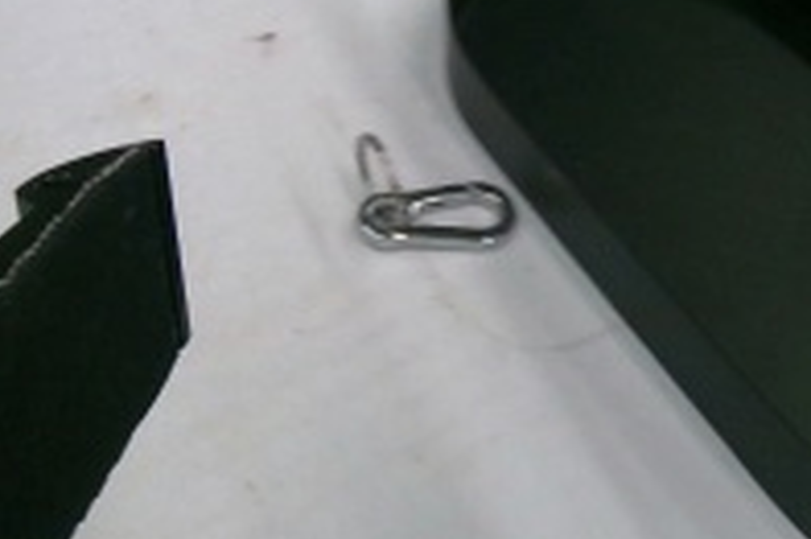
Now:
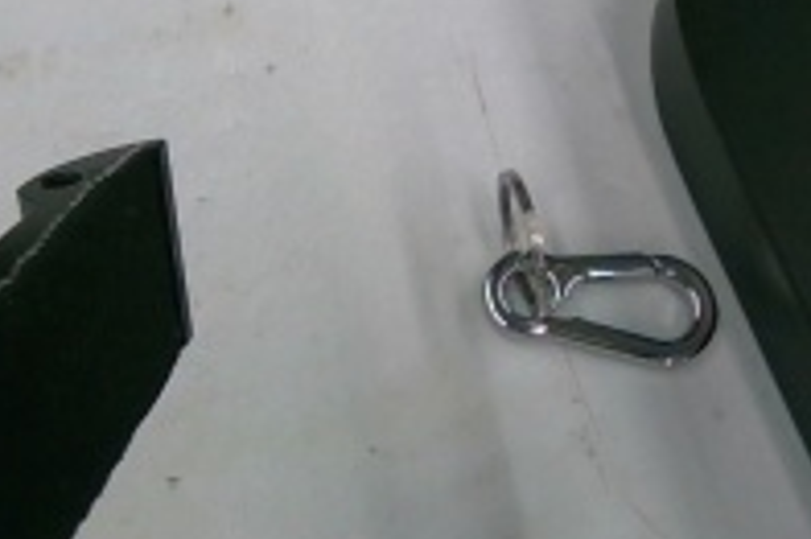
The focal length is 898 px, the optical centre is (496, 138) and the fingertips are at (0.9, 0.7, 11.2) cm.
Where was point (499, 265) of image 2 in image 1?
[366, 203]
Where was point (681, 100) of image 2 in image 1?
[474, 99]
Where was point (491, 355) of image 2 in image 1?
[369, 262]
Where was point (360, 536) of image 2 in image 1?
[297, 382]
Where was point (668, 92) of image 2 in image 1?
[464, 98]
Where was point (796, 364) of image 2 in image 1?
[578, 230]
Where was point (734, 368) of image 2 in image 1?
[534, 241]
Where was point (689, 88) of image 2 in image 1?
[479, 89]
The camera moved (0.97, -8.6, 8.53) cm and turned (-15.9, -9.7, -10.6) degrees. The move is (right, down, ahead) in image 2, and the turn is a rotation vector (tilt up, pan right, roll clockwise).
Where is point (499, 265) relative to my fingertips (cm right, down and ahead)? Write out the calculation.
Match in image 1: (366, 203)
Lens distortion: small
With the camera's turn undone = (366, 203) rotated by (15.9, 9.7, 10.6) degrees = (531, -59)
Parallax in y = -59 - 265 = -324 px
Pixels from centre = -59 - 138 = -197 px
Depth = (focal length · move down - pixels from centre · move ahead) / parallax = (898 · (-8.6) - (-197) · 8.53) / (-324) = (-7722.8 - (-1680.41)) / (-324) = -6042.39 / (-324) = 18.6 cm
Right of the camera = (x - centre x) · depth / focal length = (499 - 496) · 18.6 / 898 = 0.1 cm
Down from the camera = (y - centre y) · depth / focal length = (265 - 138) · 18.6 / 898 = 2.6 cm
From the fingertips = (right, down, depth) - fingertips = (0.1, 2.6, 18.6) - (0.9, 0.7, 11.2) = (-0.8, 1.9, 7.4) cm
Is that point where the fingertips would close? no
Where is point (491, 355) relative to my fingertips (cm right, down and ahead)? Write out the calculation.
Match in image 1: (369, 262)
Lens distortion: small
With the camera's turn undone = (369, 262) rotated by (15.9, 9.7, 10.6) degrees = (525, 1)
Parallax in y = 1 - 355 = -354 px
Pixels from centre = 1 - 138 = -137 px
Depth = (focal length · move down - pixels from centre · move ahead) / parallax = (898 · (-8.6) - (-137) · 8.53) / (-354) = (-7722.8 - (-1168.61)) / (-354) = -6554.19 / (-354) = 18.5 cm
Right of the camera = (x - centre x) · depth / focal length = (491 - 496) · 18.5 / 898 = -0.1 cm
Down from the camera = (y - centre y) · depth / focal length = (355 - 138) · 18.5 / 898 = 4.5 cm
From the fingertips = (right, down, depth) - fingertips = (-0.1, 4.5, 18.5) - (0.9, 0.7, 11.2) = (-1.0, 3.8, 7.3) cm
Is that point where the fingertips would close? no
